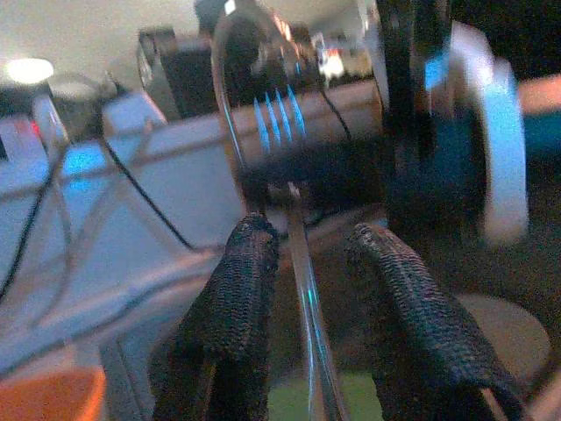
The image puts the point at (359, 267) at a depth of 3.4 inches.
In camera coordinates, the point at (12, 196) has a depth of 16.5 inches.
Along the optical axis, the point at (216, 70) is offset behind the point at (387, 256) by 16.6 inches.
